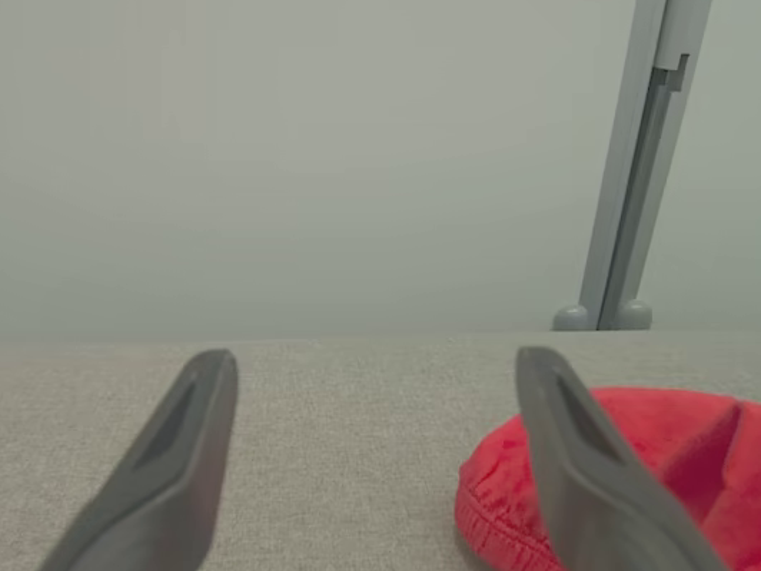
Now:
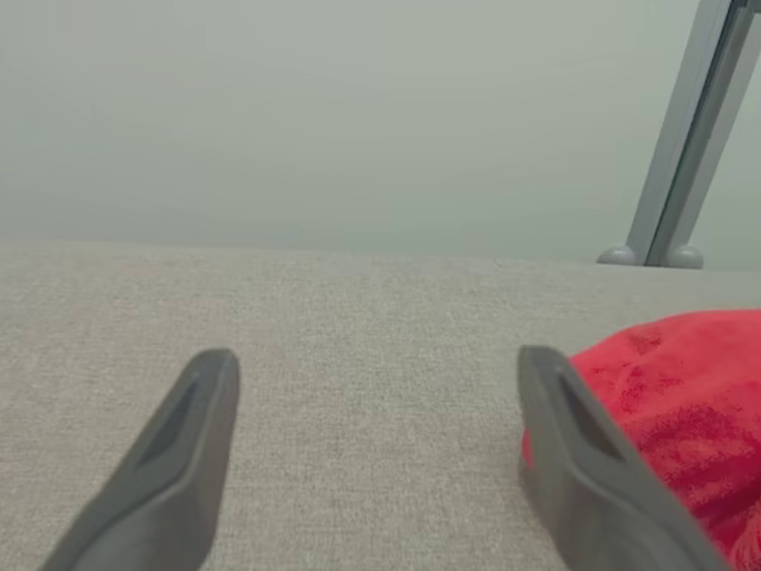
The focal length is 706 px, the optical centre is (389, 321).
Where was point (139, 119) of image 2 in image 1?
[121, 222]
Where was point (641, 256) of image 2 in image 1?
[593, 315]
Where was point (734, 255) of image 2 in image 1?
[681, 305]
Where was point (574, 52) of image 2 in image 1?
[512, 137]
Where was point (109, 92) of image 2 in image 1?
[93, 200]
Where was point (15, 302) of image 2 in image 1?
[21, 410]
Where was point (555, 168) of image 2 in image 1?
[506, 239]
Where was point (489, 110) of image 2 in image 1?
[441, 193]
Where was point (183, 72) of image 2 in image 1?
[160, 178]
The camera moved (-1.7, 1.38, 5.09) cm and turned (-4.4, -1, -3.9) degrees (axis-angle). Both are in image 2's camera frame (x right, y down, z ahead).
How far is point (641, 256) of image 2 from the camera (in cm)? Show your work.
Match in image 1: (593, 315)
Lens distortion: small
With the camera's turn undone = (593, 315) rotated by (4.4, 1, 3.9) degrees = (609, 275)
Disparity in x = 609 - 641 = -32 px
Pixels from centre = 609 - 389 = 220 px
Depth = (focal length * move right - pixels from centre * move ahead) / disparity = (706 * (-1.7) - 220 * 5.09) / (-32) = (-1200.2 - 1119.8) / (-32) = -2320 / (-32) = 72.5 cm
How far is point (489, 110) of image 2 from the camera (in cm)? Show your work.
Match in image 1: (441, 193)
Lens distortion: small
With the camera's turn undone = (441, 193) rotated by (4.4, 1, 3.9) degrees = (465, 140)
Disparity in y = 140 - 110 = 30 px
Pixels from centre = 140 - 321 = -181 px
Depth = (focal length * move down - pixels from centre * move ahead) / disparity = (706 * 1.38 - (-181) * 5.09) / 30 = (974.28 - (-921.29)) / 30 = 1895.57 / 30 = 63.2 cm
